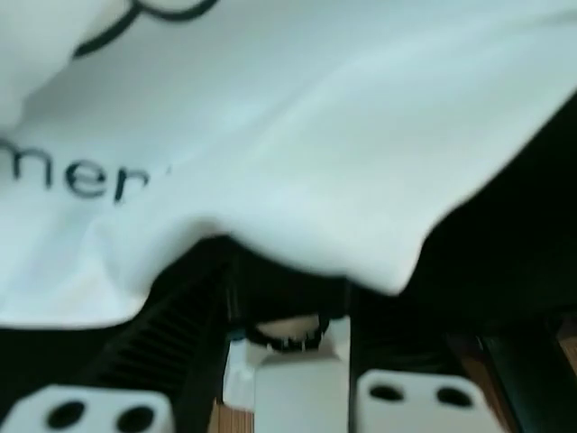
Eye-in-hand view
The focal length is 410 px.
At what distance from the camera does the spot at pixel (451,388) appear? 9.7 cm
